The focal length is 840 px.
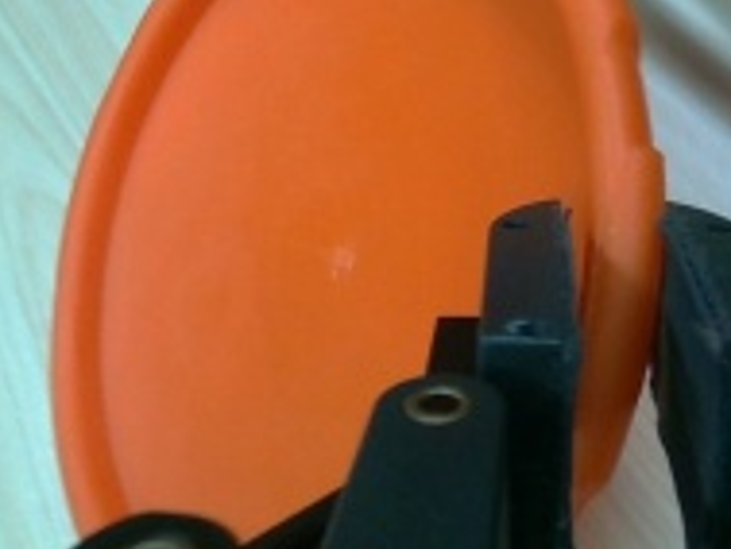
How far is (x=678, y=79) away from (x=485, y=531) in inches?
5.54

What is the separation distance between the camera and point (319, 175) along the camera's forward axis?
174 mm

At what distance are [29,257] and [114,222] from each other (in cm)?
3.3

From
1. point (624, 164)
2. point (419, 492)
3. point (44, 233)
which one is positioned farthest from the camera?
point (44, 233)

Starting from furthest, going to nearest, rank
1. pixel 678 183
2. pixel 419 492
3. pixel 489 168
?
pixel 678 183, pixel 489 168, pixel 419 492

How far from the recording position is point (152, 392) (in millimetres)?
187

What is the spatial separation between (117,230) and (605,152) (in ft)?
0.452

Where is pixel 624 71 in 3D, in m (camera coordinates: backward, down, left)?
(-0.095, -0.024, -0.031)

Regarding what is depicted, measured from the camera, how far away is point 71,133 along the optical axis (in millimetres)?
234

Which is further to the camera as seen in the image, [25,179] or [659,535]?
[25,179]

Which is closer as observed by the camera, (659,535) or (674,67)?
(659,535)

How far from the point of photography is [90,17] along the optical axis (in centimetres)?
24.7

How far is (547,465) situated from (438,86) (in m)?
0.097

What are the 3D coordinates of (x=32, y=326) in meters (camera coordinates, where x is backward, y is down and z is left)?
(-0.216, 0.012, 0.076)

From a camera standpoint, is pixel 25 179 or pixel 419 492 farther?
pixel 25 179

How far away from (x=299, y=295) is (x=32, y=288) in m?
0.081

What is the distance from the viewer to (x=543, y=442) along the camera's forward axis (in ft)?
0.243

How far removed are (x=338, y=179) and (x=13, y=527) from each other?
103 mm

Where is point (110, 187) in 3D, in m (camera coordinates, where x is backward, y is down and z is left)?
(-0.204, -0.020, 0.056)

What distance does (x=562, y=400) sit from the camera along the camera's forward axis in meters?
0.073

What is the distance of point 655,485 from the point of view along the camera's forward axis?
147 mm

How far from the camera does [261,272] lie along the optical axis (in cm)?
17.9

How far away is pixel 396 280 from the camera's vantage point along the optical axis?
15.6cm
